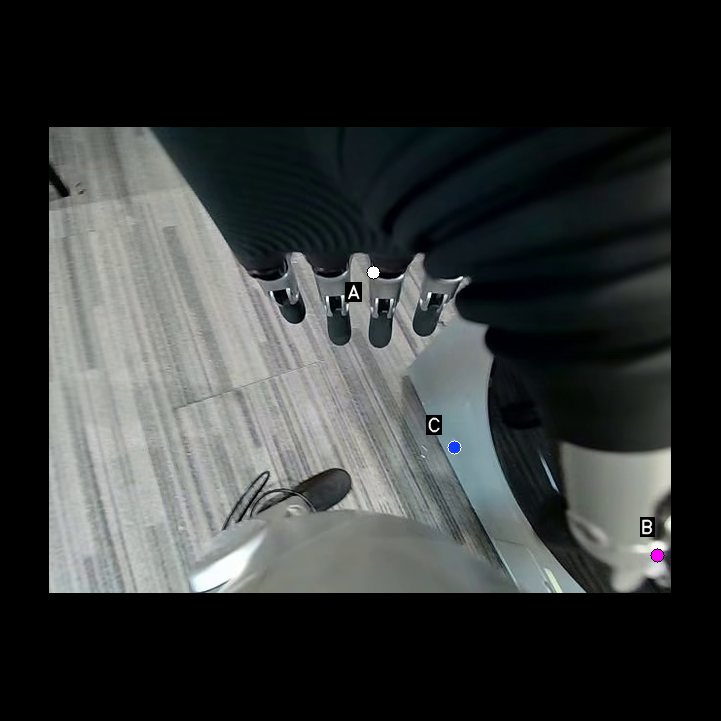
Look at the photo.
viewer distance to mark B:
0.09 m
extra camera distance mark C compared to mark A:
0.45 m
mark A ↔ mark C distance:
0.52 m
